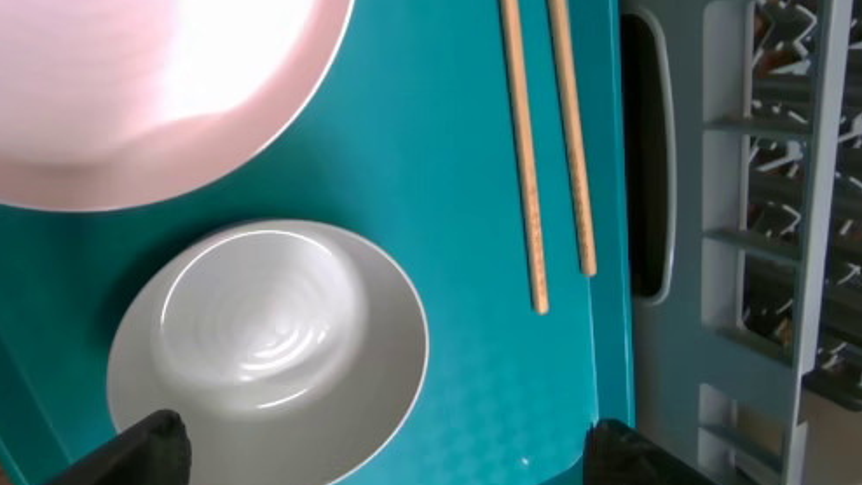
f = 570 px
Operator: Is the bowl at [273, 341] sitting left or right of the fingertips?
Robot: Left
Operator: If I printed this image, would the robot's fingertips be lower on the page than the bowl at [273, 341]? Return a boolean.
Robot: True
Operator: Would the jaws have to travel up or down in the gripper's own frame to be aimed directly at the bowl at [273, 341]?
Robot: Down
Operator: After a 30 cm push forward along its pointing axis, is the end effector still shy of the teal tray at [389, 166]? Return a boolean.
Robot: False
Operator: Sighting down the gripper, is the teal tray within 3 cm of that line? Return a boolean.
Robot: True
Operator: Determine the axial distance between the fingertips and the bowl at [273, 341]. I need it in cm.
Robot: 14.1 cm
